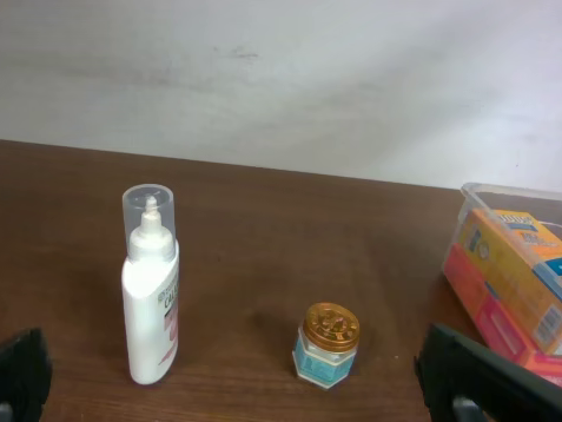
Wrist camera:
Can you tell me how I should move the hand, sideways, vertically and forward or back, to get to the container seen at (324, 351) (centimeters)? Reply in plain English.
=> Looks like 6.0 centimetres right, 13.1 centimetres down and 12.3 centimetres forward.
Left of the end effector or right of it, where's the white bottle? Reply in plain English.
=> The white bottle? left.
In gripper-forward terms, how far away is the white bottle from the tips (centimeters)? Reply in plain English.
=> About 11.8 centimetres.
